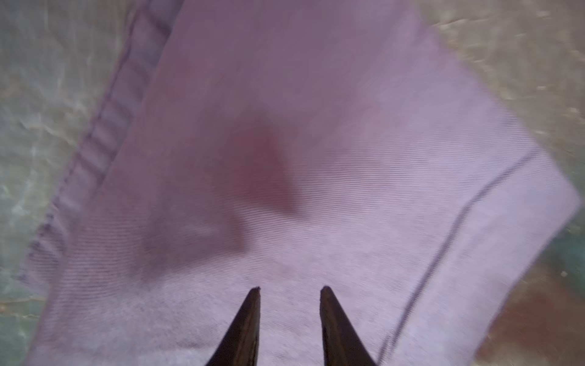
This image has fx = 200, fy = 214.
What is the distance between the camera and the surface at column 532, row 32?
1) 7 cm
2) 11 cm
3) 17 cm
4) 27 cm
3

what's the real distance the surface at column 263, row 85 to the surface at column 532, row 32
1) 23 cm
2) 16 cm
1

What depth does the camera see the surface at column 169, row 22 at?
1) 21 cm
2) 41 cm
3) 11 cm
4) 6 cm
3

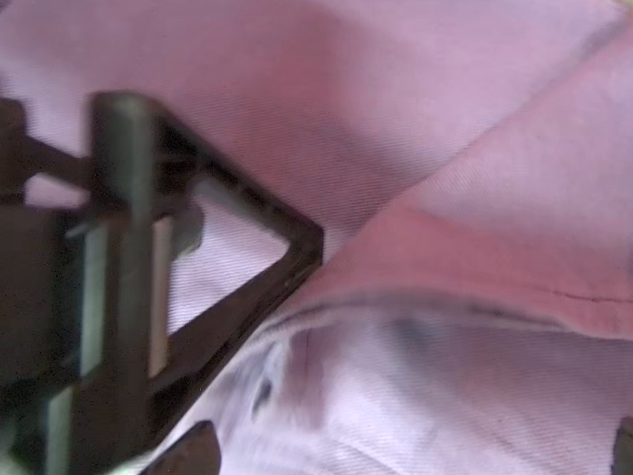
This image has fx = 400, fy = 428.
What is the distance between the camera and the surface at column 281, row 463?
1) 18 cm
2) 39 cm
1

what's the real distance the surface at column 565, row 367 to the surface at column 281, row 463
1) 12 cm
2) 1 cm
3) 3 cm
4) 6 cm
1

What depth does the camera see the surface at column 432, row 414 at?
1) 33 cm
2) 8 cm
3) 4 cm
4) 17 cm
4

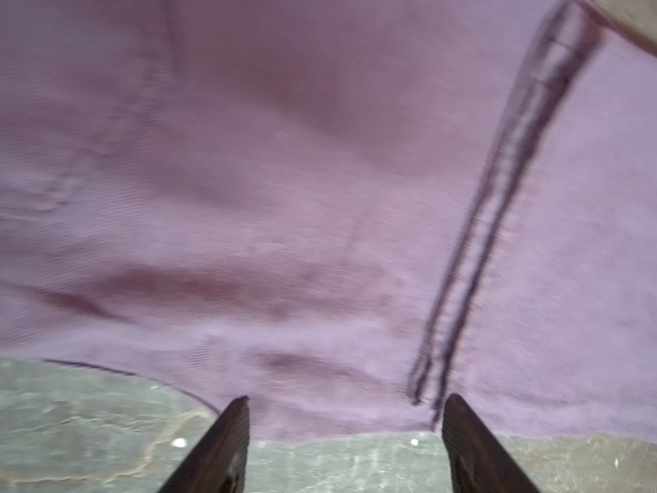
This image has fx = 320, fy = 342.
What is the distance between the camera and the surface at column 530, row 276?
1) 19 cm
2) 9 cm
1

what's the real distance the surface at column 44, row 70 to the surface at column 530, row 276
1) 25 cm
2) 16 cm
1

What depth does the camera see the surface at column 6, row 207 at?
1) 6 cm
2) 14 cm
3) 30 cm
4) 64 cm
2

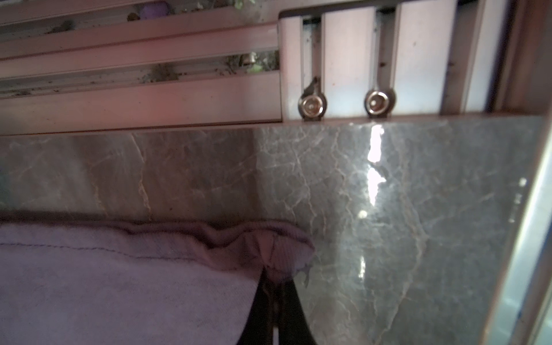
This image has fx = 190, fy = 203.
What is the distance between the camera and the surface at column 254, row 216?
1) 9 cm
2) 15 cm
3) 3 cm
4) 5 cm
1

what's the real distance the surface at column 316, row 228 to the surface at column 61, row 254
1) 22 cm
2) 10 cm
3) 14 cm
3

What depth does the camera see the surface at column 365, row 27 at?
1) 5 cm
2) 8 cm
2

